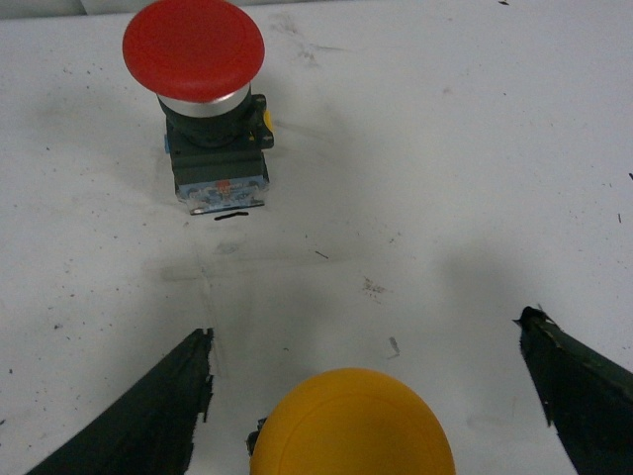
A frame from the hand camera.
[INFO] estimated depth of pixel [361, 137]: 19.4 cm.
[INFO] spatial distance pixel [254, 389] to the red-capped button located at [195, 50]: 11.3 cm.
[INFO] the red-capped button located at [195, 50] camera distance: 11.0 cm.
